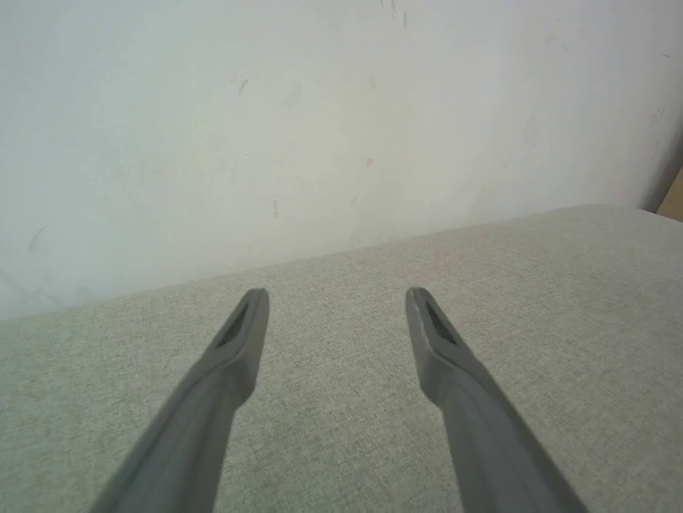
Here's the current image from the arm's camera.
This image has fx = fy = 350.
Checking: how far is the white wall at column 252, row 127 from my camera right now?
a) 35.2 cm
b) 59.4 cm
a
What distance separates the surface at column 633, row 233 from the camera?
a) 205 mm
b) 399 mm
b
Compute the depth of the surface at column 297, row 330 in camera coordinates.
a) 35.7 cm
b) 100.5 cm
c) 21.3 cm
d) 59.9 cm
c
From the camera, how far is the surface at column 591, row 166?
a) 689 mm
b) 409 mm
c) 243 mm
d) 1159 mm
a
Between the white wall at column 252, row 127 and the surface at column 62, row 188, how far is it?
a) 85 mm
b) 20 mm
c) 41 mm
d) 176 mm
d
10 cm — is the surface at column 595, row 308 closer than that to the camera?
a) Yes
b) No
b
